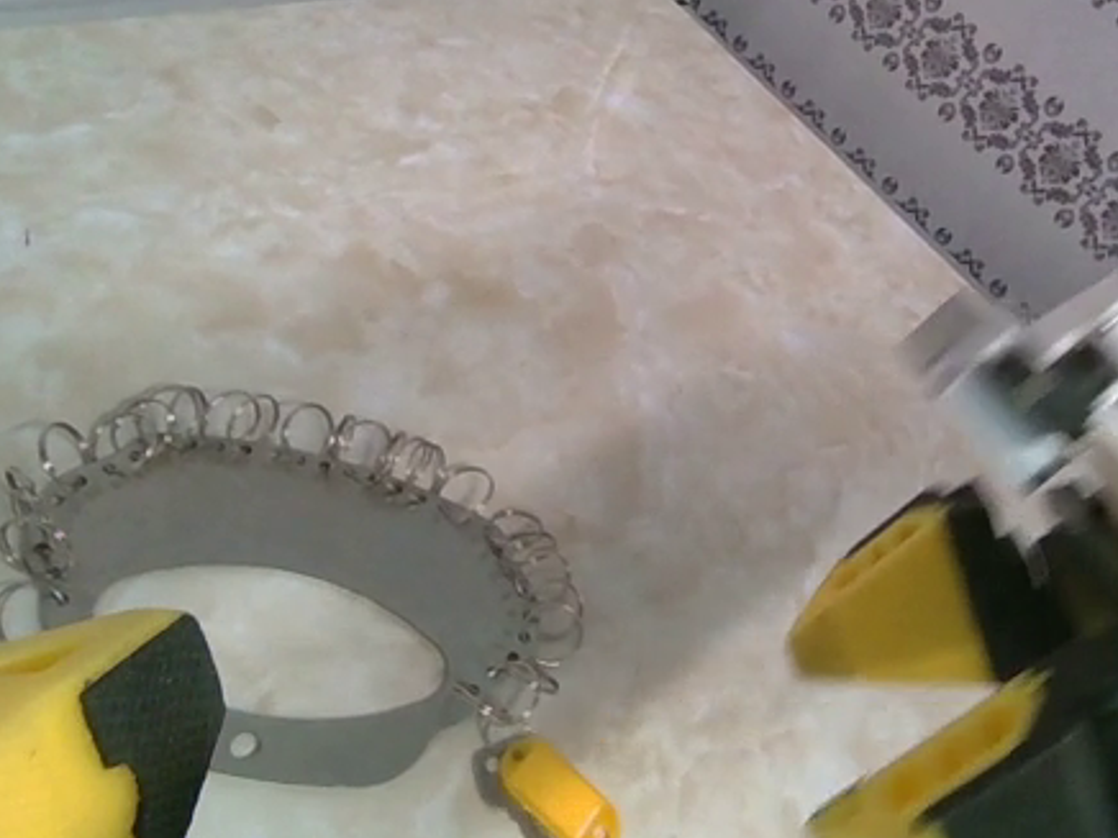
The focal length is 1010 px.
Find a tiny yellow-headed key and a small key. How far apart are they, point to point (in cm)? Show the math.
Tiny yellow-headed key: at (544, 780), depth: about 34.2 cm
Small key: at (485, 764), depth: about 34.2 cm
Difference across the image: about 2.1 cm
Depth difference = 34.2 - 34.2 = 0.0 cm
Straight-line distance = sqrt(difference across the image^2 + depth difference^2) = sqrt(2.1^2 + 0.0^2) = 2.1 cm
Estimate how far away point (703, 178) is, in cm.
63.8
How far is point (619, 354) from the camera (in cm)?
50.2
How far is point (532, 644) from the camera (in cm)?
37.7
